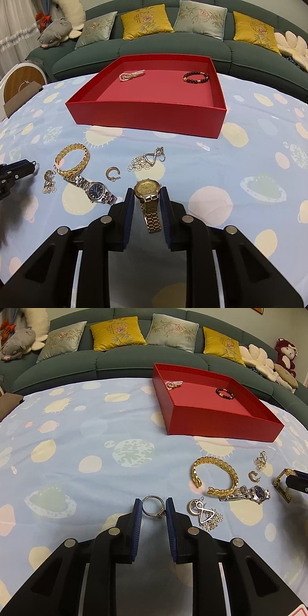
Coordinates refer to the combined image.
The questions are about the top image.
1. What is the distance between the spot at (x=52, y=135) and the gold watch at pixel (x=147, y=190), measured point to point? Reply in plain English.
roughly 22.7 centimetres
2. Could you estimate how much farther the spot at (x=52, y=135) is from the camera than the gold watch at pixel (x=147, y=190)? Reply in plain English.
It's 10.8 centimetres farther away.
3. Of the spot at (x=219, y=213) and the spot at (x=263, y=115), which sits deeper in the scene? Reply in plain English.
The spot at (x=263, y=115) is further.
4. what is distance between the spot at (x=218, y=102) and the spot at (x=263, y=115)
Reply in plain English.
I'd say 11.3 centimetres.
5. Estimate how far the spot at (x=117, y=277) lies from the spot at (x=100, y=60) in the physical scene. Reply in plain English.
Just about 108.6 centimetres.
6. Estimate the distance from the camera to the spot at (x=100, y=60). Reply in plain English.
Roughly 80.7 centimetres from the viewpoint.
